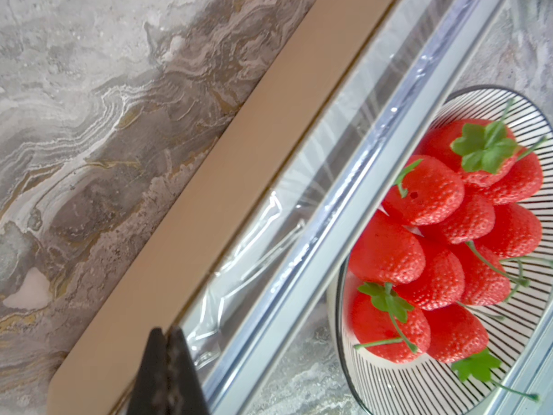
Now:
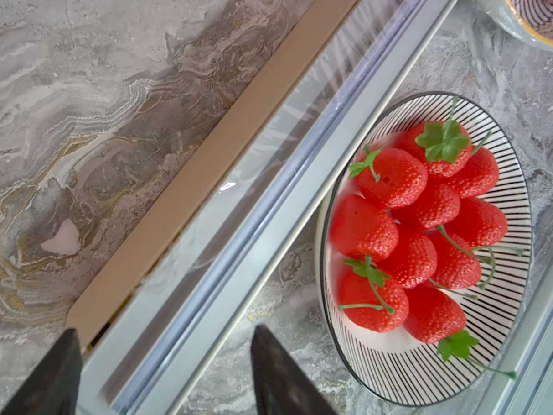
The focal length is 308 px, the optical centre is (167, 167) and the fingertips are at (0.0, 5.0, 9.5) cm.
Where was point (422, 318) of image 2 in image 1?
[440, 339]
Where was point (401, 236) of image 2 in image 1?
[427, 260]
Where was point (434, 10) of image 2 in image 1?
out of view
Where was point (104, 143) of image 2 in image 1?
[73, 173]
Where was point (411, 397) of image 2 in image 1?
out of view
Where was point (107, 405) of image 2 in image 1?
out of view
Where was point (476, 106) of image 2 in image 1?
[524, 99]
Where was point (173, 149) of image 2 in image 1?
[160, 171]
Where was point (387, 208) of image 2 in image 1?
[413, 227]
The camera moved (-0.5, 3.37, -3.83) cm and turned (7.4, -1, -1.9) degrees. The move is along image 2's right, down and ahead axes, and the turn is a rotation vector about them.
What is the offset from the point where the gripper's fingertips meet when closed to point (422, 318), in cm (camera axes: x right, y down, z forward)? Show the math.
Same point in image 1: (440, 339)
Lens distortion: small
Corrected for the turn = (440, 339) rotated by (-7.4, 1, 1.9) degrees = (468, 410)
Parallax in y = 410 - 318 = 92 px
Pixels from centre = 410 - 167 = 243 px
Depth = (focal length * move down - pixels from centre * move ahead) / parallax = (308 * 3.37 - 243 * (-3.83)) / 92 = (1037.96 - (-930.69)) / 92 = 1968.65 / 92 = 21.4 cm
Right of the camera ~ 17.8 cm
Down from the camera ~ 9.9 cm
From the fingertips = (right, down, depth) - fingertips = (17.8, 9.9, 21.4) - (0.0, 5.0, 9.5) = (17.8, 4.9, 11.9) cm
Between the fingers? no
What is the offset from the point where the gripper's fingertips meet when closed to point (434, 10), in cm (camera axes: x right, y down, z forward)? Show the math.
Same point in image 1: out of view, so can't triangulate
Estimated depth ~ 17.6 cm
Right of the camera ~ 15.4 cm
Down from the camera ~ -8.4 cm
From the fingertips = (right, down, depth) - fingertips = (15.4, -8.4, 17.6) - (0.0, 5.0, 9.5) = (15.4, -13.4, 8.1) cm
Between the fingers? no
